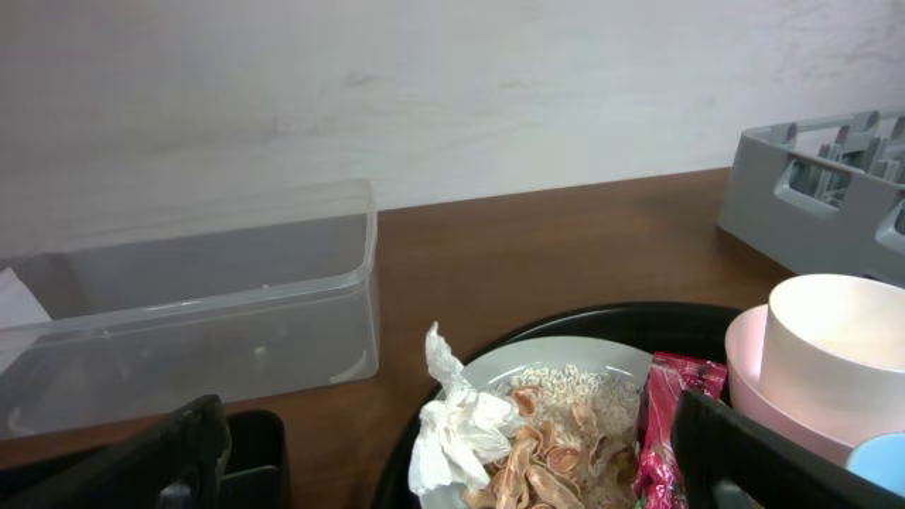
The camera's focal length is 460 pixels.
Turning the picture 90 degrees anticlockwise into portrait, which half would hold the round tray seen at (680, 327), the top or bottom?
Top
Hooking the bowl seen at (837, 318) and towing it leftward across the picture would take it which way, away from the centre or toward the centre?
Toward the centre
